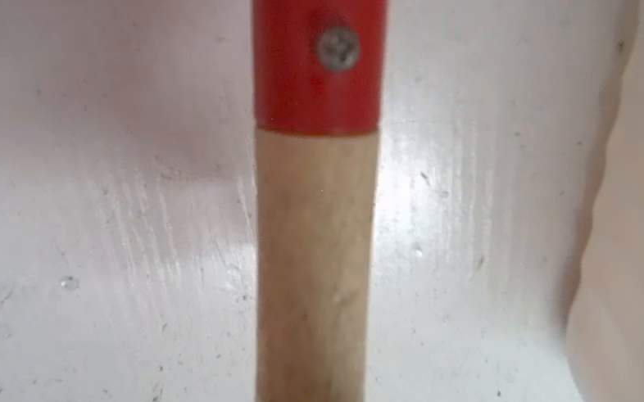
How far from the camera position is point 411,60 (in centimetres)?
11.5

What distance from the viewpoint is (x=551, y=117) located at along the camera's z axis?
0.127 metres

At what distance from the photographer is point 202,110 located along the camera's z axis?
0.113m

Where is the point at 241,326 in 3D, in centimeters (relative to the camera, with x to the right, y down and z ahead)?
(-2.1, 3.0, 14.5)

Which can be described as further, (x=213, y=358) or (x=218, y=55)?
(x=213, y=358)

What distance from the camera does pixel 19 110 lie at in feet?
0.350

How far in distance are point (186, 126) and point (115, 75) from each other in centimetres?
1.7

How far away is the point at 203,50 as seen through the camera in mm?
107

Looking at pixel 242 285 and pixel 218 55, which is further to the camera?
pixel 242 285

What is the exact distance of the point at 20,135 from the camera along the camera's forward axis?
0.359 feet

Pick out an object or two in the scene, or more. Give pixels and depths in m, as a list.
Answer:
- table (21,282): 0.127 m

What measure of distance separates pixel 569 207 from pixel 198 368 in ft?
0.343

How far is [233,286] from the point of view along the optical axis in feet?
0.453

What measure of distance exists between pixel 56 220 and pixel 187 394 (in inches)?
2.41

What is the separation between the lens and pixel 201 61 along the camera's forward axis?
0.108 meters

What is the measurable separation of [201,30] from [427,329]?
9.8 centimetres

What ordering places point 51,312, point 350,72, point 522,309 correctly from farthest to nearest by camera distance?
point 522,309
point 51,312
point 350,72

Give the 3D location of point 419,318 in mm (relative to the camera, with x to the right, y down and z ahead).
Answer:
(27, 30, 154)
